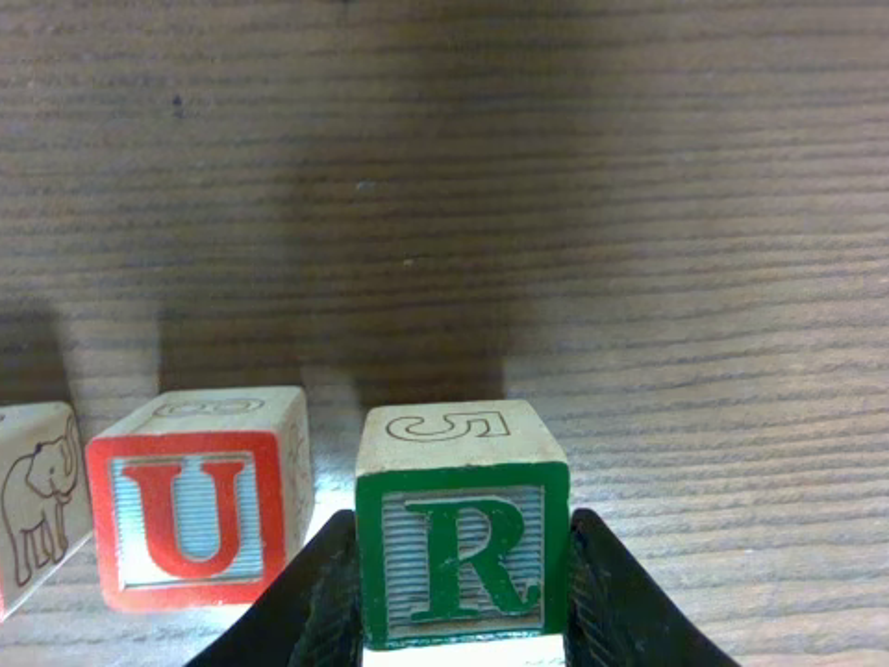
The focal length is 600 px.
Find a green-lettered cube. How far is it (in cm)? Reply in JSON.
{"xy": [462, 464], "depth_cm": 8.1}
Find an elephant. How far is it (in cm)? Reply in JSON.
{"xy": [43, 473], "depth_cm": 10.9}
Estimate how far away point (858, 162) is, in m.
0.13
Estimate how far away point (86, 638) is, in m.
0.13
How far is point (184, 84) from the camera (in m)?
0.12
